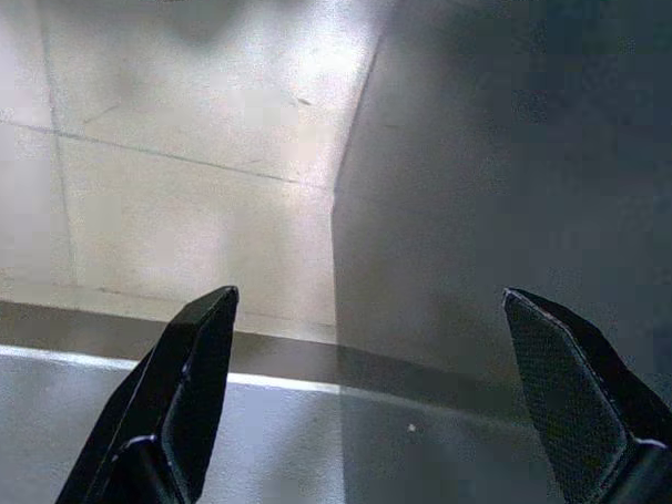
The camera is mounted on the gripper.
**Question:** Say the depth of pixel (326, 213).
**Answer:** ~29 in

**Question:** Pixel (90, 268) from pixel (556, 348), distance?
**Answer:** ~32 in

**Question:** which one closer to camera, pixel (90, 268) or pixel (589, 351)?
**Answer:** pixel (589, 351)

**Question:** pixel (126, 430) vs pixel (346, 167), which is further away
**Answer:** pixel (346, 167)

